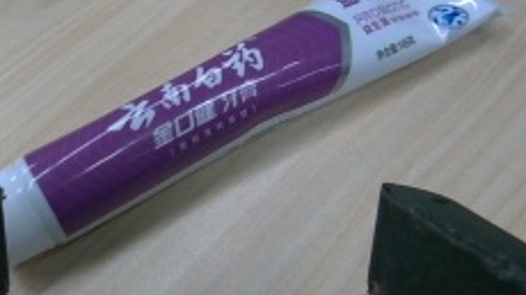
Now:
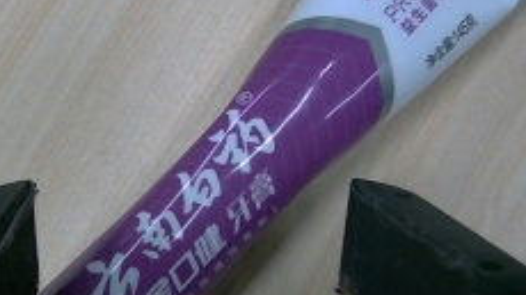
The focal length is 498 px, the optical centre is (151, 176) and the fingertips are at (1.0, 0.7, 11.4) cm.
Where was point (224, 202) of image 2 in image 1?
[221, 89]
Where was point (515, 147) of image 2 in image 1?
[437, 134]
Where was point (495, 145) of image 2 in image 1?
[423, 130]
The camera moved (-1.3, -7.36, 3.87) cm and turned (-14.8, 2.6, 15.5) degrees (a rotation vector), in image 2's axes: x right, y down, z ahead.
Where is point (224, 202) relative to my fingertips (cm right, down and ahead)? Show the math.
In image 1: (221, 89)
Lens distortion: small
Corrected for the turn = (221, 89) rotated by (14.8, -2.6, -15.5) degrees = (157, -65)
Disparity in y = -65 - 202 = -267 px
Pixels from centre = -65 - 176 = -241 px
Depth = (focal length · move down - pixels from centre · move ahead) / disparity = (498 · (-7.36) - (-241) · 3.87) / (-267) = (-3665.28 - (-932.67)) / (-267) = -2732.61 / (-267) = 10.2 cm
Right of the camera = (x - centre x) · depth / focal length = (224 - 151) · 10.2 / 498 = 1.5 cm
Down from the camera = (y - centre y) · depth / focal length = (202 - 176) · 10.2 / 498 = 0.5 cm
From the fingertips = (right, down, depth) - fingertips = (1.5, 0.5, 10.2) - (1.0, 0.7, 11.4) = (0.5, -0.2, -1.2) cm
Between the fingers? yes
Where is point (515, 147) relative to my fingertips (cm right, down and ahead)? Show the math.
In image 1: (437, 134)
Lens distortion: small
Corrected for the turn = (437, 134) rotated by (14.8, -2.6, -15.5) degrees = (388, -76)
Disparity in y = -76 - 147 = -223 px
Pixels from centre = -76 - 176 = -252 px
Depth = (focal length · move down - pixels from centre · move ahead) / disparity = (498 · (-7.36) - (-252) · 3.87) / (-223) = (-3665.28 - (-975.24)) / (-223) = -2690.04 / (-223) = 12.1 cm
Right of the camera ≈ 9.0 cm
Down from the camera ≈ -0.7 cm
From the fingertips = (right, down, depth) - fingertips = (9.0, -0.7, 12.1) - (1.0, 0.7, 11.4) = (8.0, -1.4, 0.7) cm
Between the fingers? no
